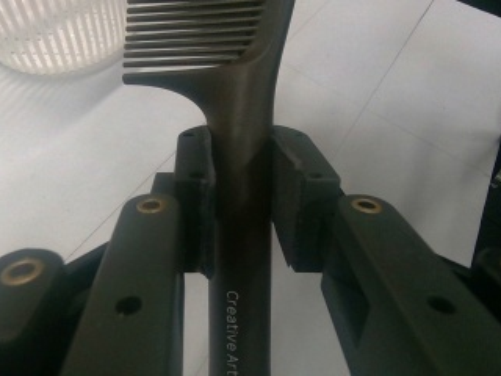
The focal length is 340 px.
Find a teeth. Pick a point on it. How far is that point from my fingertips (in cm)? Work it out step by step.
Where the fingertips would meet: pixel (232, 173), depth ~ 10.8 cm
Teeth: pixel (196, 33), depth ~ 9.2 cm
Ahead = object depth - fingertip depth = 9.2 - 10.8 = -1.6 cm
Right of the fingertips ~ -1.0 cm
Down from the fingertips ~ -3.7 cm
Straight-line distance = sqrt(ahead**2 + right**2 + down**2) = sqrt((-1.6)**2 + (-1.0)**2 + (-3.7)**2) = 4.2 cm
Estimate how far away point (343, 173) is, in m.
0.244
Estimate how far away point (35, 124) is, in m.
0.233
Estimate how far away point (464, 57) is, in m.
0.344
